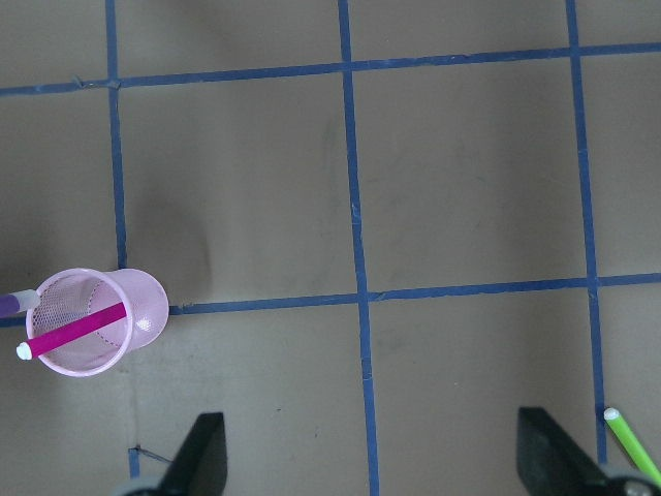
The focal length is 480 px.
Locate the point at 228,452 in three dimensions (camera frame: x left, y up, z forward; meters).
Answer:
(0.107, -0.211, 0.496)

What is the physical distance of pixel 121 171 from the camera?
497mm

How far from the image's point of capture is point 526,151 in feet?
1.63

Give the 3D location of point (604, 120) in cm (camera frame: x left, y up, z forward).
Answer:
(-28.2, 13.2, 49.6)

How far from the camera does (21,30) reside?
0.50m

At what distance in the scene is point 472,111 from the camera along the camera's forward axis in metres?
0.50

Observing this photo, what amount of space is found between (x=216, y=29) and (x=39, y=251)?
29.5 cm

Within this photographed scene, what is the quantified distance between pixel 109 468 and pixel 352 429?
0.837 ft

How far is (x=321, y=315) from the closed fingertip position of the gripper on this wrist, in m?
0.34

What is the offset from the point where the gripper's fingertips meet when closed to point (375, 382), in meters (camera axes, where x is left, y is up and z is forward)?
(-0.032, -0.081, 0.336)

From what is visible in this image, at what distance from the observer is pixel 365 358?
49.6cm

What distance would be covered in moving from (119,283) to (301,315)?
177 mm

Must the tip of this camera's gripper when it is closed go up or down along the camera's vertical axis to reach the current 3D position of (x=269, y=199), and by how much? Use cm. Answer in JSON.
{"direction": "up", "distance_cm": 10.7}

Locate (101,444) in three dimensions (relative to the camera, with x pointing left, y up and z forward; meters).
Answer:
(0.239, -0.204, 0.497)

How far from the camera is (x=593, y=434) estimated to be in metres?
0.49

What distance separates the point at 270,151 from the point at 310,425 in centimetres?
28.6

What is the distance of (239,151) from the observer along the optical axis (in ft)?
1.63

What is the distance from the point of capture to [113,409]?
1.629ft

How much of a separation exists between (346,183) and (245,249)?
0.12 m

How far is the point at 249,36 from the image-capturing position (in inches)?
19.59

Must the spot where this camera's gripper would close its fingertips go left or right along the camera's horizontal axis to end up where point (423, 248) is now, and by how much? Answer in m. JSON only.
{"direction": "right", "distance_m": 0.082}

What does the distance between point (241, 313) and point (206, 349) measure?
0.05 meters
